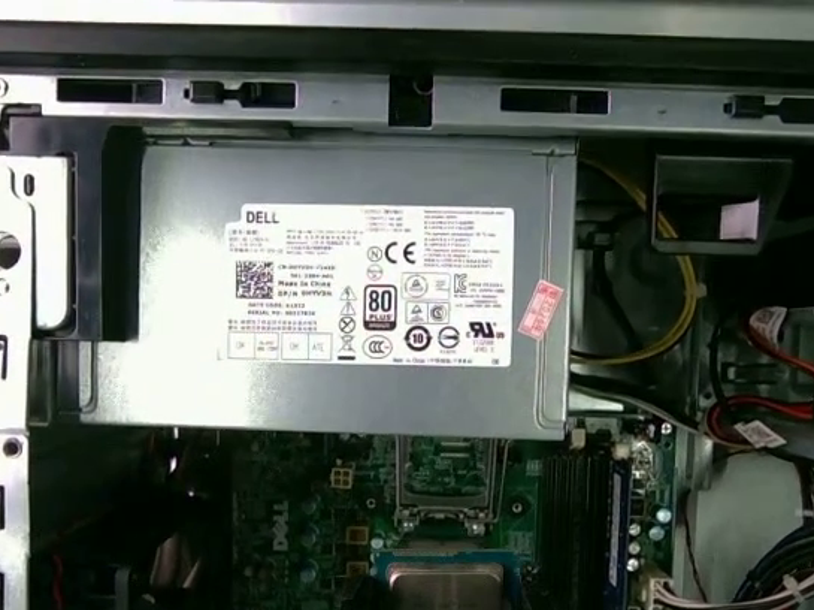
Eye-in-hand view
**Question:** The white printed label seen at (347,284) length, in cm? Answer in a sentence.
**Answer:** The overall length of the white printed label seen at (347,284) works out to 7.6 cm.

